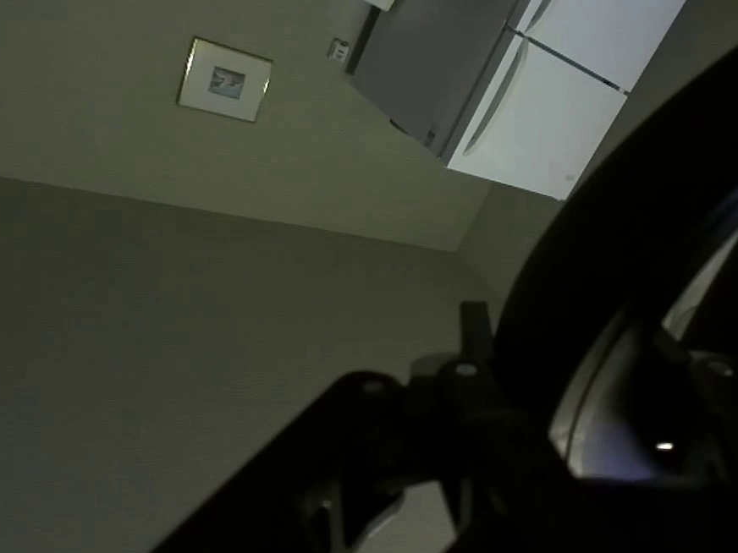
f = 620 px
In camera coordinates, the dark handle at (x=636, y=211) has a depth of 11 centimetres.
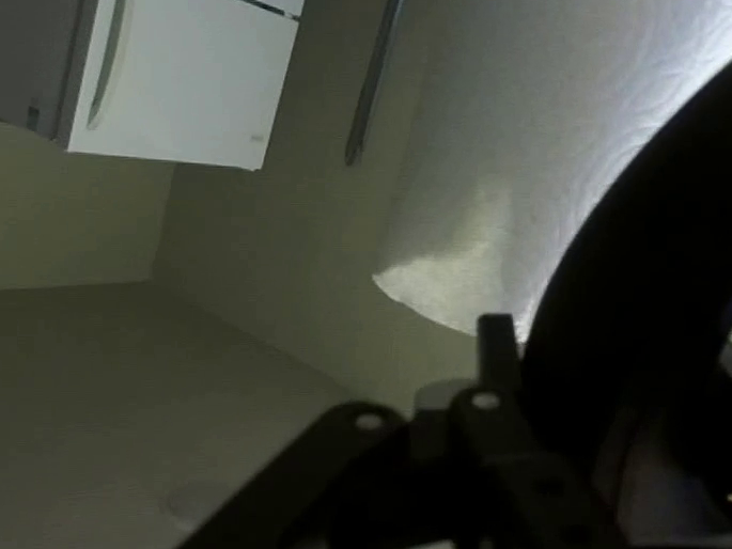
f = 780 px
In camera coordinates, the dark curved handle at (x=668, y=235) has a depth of 12 centimetres.
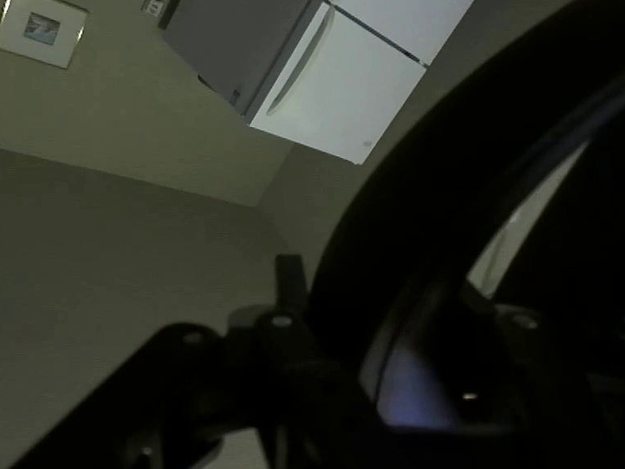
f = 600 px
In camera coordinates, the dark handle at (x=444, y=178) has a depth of 12 centimetres.
